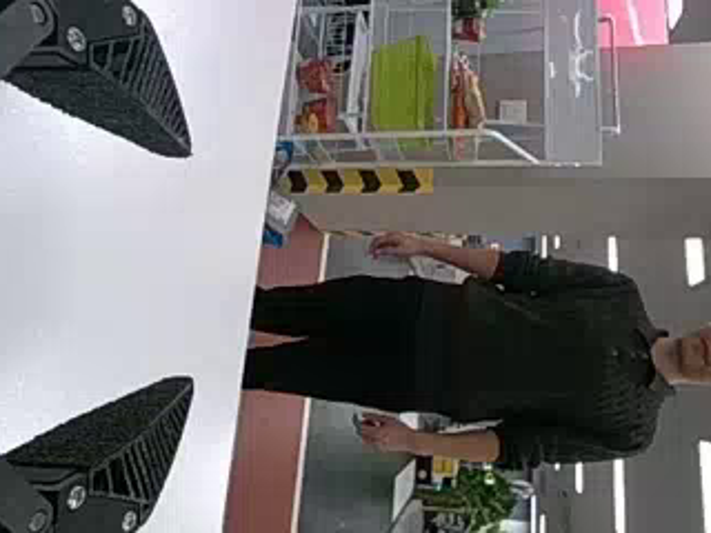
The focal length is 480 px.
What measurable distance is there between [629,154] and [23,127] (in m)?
2.277

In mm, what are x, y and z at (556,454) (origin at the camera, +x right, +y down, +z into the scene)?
(465, 434, 1091)

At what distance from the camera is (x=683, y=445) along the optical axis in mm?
3766

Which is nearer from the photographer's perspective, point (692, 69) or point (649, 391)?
point (649, 391)

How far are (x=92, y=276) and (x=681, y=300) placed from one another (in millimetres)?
4629

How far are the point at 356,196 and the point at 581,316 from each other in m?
1.662

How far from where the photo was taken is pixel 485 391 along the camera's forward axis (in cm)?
110.5

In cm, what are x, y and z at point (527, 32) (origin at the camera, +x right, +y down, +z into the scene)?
(84.6, -115.2, 231.3)

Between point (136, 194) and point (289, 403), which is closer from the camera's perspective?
point (136, 194)

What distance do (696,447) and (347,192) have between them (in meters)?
3.379

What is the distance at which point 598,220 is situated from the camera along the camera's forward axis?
2508 millimetres

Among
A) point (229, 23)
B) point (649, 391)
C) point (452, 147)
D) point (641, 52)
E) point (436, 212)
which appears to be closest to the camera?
point (229, 23)

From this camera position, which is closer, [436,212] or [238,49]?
[238,49]

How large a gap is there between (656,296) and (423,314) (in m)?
4.177

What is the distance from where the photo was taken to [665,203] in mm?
2208

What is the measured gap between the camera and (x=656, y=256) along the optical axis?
443.2 centimetres

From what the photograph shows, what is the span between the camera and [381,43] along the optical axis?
2.012 metres

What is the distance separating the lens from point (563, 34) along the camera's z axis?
5.834ft

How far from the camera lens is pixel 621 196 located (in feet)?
7.249

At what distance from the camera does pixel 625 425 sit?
3.440 ft

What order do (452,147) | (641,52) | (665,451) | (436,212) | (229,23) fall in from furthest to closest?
(665,451), (436,212), (641,52), (452,147), (229,23)

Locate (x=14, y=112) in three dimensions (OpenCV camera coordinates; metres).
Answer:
(-0.188, -0.086, 0.274)

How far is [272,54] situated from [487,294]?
0.813 meters
